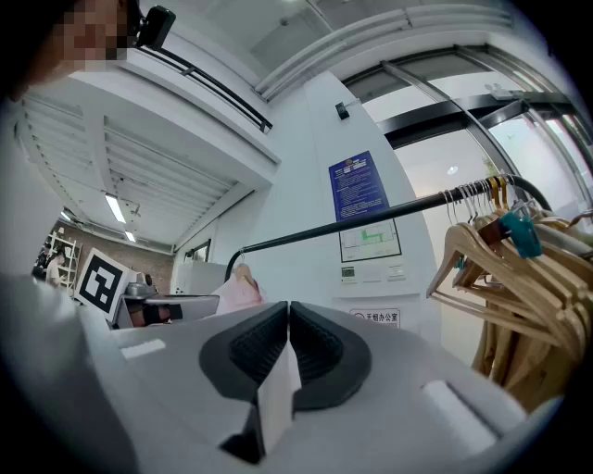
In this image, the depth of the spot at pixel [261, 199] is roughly 139.7 cm.
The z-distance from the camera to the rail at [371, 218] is 26.6 cm.
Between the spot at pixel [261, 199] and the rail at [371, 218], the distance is 127.7 cm.
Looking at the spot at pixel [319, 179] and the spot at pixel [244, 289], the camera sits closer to the spot at pixel [244, 289].
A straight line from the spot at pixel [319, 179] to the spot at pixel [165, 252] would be 631.2 cm long.
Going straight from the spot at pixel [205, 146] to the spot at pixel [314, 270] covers 122.8 cm.
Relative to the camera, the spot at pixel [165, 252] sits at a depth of 430.7 cm.
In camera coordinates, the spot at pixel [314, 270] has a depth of 79.5 cm.
